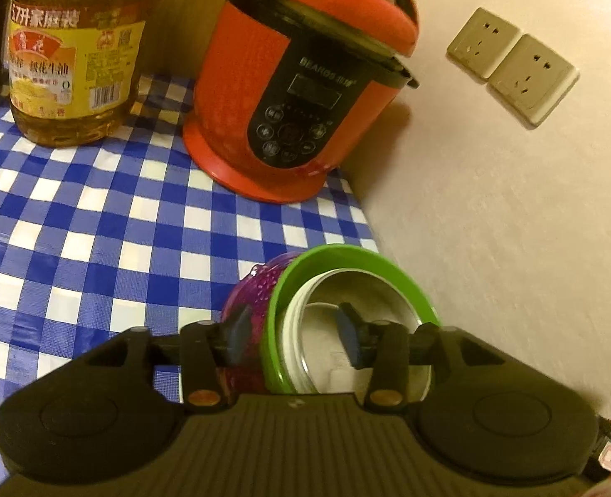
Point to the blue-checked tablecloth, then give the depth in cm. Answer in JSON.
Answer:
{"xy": [75, 228], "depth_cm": 21.7}

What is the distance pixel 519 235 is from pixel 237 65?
0.311 metres

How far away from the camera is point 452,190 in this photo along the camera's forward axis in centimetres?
32.4

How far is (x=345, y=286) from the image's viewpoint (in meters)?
0.212

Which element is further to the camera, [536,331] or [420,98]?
[420,98]

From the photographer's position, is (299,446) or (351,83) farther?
(351,83)

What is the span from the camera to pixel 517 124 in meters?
0.249

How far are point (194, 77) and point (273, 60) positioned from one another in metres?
0.267

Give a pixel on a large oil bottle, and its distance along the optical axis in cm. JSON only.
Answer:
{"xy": [70, 62], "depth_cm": 17.5}

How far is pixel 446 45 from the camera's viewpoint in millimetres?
320

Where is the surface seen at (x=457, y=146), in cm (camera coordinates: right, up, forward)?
(17.9, 11.7, 31.8)

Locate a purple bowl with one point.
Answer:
(253, 287)

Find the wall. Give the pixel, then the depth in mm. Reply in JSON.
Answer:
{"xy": [490, 241], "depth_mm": 280}

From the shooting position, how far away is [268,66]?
226mm

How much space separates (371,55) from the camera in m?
0.232

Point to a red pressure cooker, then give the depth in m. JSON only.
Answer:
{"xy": [262, 108], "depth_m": 0.253}

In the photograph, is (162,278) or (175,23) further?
(175,23)

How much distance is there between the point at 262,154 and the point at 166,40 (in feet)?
0.866

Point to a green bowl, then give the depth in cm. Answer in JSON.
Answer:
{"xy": [345, 258], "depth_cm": 21.5}

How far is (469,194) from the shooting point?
30.4 cm

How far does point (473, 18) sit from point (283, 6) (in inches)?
10.34

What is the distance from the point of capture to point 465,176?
30.9 centimetres

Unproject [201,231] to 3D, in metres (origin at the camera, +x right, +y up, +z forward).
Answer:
(-0.101, 0.016, 0.289)
